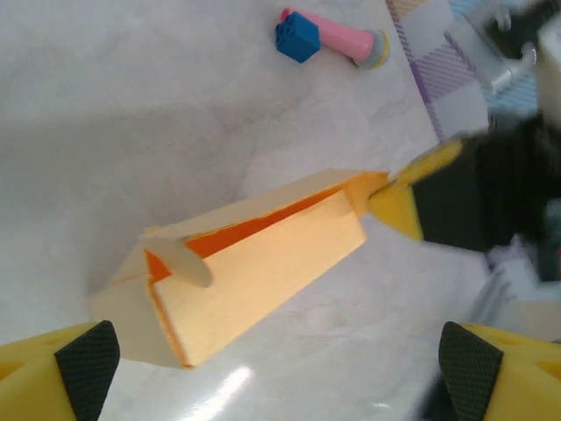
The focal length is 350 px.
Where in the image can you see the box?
(254,263)

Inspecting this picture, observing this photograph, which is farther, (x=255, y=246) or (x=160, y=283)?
(x=255, y=246)

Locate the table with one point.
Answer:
(105, 106)

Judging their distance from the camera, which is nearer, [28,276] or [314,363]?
[28,276]

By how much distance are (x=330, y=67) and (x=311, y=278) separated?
13.60 inches

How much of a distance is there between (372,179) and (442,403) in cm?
36.0

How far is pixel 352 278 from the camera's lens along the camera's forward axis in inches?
14.97

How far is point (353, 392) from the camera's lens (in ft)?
1.12

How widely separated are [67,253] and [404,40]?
2.338ft

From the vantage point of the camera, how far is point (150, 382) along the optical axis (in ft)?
0.73

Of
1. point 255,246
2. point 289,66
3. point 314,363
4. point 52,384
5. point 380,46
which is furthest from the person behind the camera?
point 380,46

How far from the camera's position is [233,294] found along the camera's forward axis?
16.3cm

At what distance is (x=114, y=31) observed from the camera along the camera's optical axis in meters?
0.26

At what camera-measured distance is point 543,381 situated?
6.1 cm

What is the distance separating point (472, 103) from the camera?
0.64m

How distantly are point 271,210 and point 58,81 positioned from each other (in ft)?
0.58

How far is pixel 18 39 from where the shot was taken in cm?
21.8

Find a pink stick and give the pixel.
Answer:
[341, 34]

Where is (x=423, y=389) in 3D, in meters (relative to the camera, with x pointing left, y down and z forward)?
(-0.183, 0.220, 0.420)

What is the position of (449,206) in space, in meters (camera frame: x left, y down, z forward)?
(-0.093, -0.003, 0.184)
